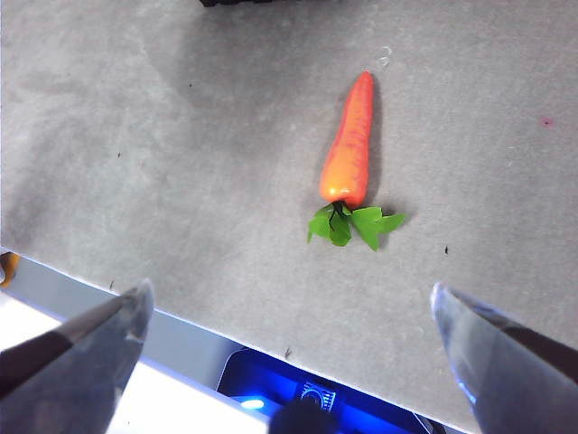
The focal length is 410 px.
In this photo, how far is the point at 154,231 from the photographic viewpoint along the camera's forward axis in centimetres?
44.3

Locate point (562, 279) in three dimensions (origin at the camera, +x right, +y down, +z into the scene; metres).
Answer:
(0.195, 0.047, 0.300)

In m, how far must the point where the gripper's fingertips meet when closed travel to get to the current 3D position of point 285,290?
0.244

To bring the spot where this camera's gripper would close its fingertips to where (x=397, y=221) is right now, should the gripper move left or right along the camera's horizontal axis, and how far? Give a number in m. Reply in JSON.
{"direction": "right", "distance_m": 0.084}

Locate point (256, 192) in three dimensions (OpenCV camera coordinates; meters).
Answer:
(-0.040, -0.024, 0.413)

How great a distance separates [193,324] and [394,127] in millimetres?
269

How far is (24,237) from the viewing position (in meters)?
0.511

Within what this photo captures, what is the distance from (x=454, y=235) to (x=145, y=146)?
35.5 cm

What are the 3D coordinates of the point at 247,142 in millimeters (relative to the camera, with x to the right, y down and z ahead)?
(-51, -78, 433)

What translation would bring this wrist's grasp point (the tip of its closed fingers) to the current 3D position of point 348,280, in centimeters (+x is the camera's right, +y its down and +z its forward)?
(4.6, 3.1, 22.3)

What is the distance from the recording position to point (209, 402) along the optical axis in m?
0.371

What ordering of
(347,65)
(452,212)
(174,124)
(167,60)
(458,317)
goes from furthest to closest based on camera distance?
1. (167,60)
2. (174,124)
3. (347,65)
4. (452,212)
5. (458,317)

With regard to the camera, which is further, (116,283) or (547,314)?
(116,283)

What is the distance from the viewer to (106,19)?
57.7cm

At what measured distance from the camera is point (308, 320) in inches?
14.14

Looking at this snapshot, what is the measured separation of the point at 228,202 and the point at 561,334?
30.5 cm

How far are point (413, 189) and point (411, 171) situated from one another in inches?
0.68

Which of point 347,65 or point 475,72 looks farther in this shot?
point 347,65

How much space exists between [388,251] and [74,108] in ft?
1.505

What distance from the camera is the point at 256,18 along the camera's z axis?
478 mm

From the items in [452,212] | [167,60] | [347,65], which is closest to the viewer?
[452,212]

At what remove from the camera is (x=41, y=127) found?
0.559 metres

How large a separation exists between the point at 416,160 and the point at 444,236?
7.3 cm

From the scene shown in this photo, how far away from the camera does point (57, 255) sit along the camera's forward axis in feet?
1.585

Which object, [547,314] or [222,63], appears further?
[222,63]

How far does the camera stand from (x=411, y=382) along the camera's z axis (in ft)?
1.041

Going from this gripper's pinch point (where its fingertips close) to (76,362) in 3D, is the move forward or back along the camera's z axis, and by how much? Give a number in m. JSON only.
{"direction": "back", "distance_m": 0.043}
